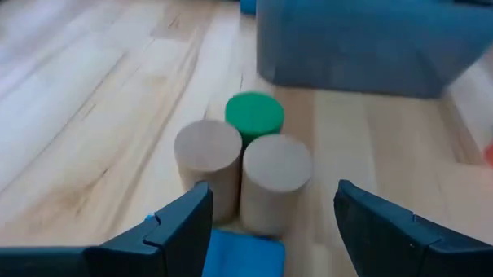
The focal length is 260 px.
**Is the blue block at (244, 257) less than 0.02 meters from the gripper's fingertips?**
no

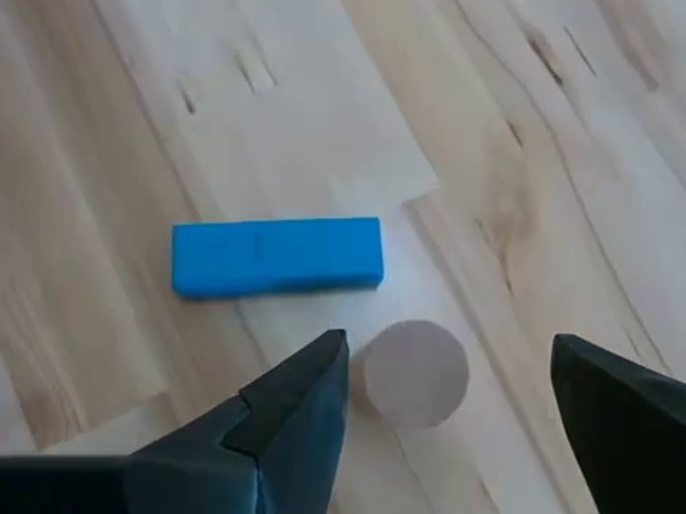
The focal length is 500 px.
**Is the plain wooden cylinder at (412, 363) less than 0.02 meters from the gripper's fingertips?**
no

